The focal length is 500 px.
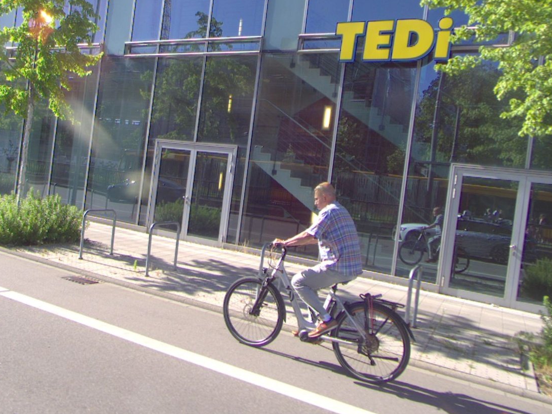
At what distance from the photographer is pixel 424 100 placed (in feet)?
33.7

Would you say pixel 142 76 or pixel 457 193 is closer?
pixel 457 193

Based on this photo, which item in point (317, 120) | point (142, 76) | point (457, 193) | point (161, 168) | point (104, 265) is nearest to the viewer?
point (104, 265)

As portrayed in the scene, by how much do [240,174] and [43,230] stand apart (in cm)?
461

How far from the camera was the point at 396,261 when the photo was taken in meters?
10.4

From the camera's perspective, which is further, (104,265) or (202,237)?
(202,237)

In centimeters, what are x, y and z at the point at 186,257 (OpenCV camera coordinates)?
(-187, 101, 1020)

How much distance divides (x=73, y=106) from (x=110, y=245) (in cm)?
323

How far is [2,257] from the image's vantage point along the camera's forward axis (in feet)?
25.8

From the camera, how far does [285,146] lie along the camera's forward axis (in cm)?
1442

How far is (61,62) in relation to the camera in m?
10.8

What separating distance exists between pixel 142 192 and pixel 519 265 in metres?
8.53

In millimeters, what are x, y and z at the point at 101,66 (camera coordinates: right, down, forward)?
(-4949, -3838, 13479)

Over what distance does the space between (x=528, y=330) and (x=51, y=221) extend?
8302 mm

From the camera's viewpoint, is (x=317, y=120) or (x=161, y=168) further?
(x=317, y=120)

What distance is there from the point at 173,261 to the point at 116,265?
1408 mm

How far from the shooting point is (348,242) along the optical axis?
4.83m

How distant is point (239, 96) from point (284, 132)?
3.27 m

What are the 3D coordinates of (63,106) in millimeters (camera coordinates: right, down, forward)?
(-4854, -2214, 10732)

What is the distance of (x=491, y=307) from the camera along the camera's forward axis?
947 cm

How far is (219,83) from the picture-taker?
16.5 m

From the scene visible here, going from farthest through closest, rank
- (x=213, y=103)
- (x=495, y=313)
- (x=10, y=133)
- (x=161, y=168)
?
(x=10, y=133), (x=213, y=103), (x=161, y=168), (x=495, y=313)

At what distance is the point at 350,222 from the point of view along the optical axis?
15.9 feet
